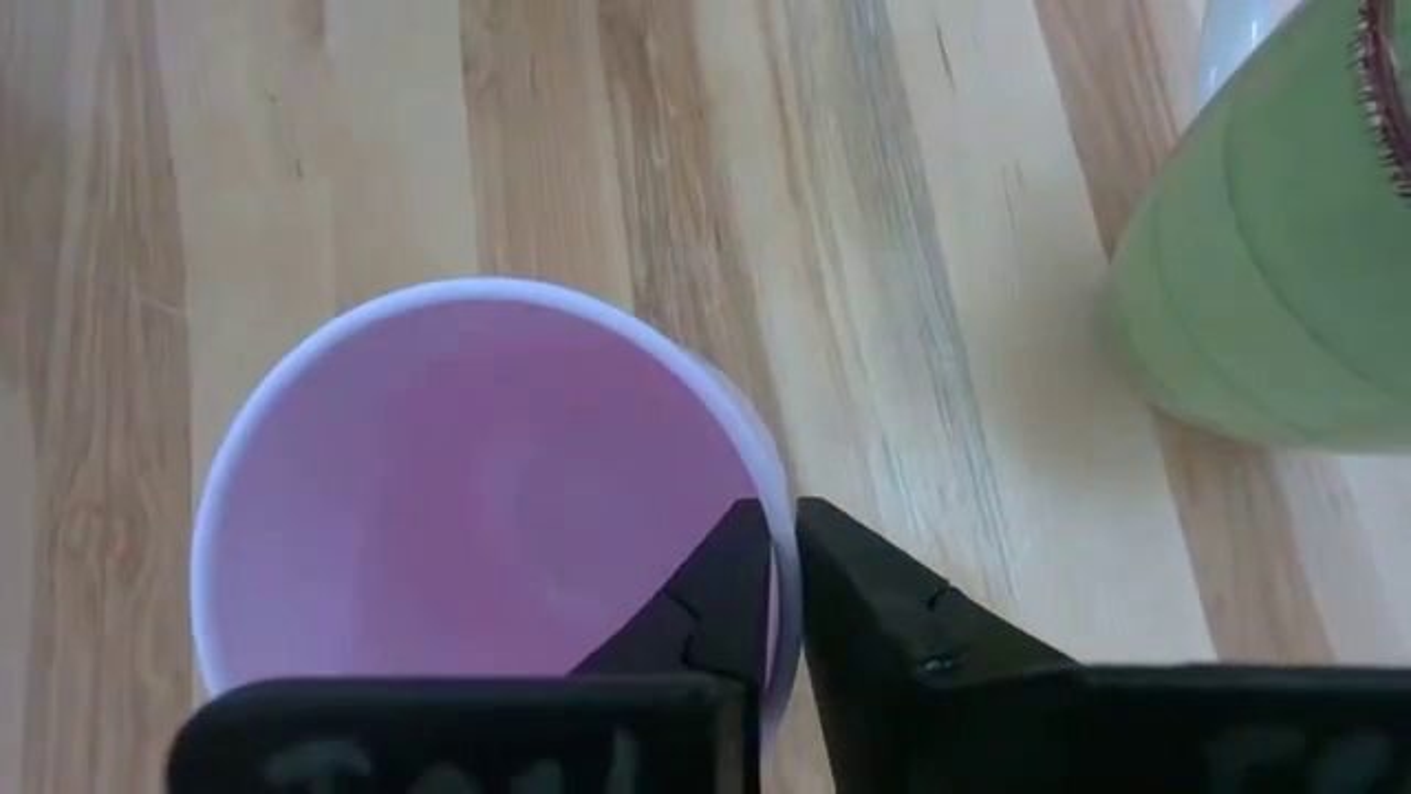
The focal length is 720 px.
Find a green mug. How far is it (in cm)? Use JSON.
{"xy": [1257, 312], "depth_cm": 12.3}
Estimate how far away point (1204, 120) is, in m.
0.134
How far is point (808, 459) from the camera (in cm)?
19.2
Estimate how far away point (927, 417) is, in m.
0.192
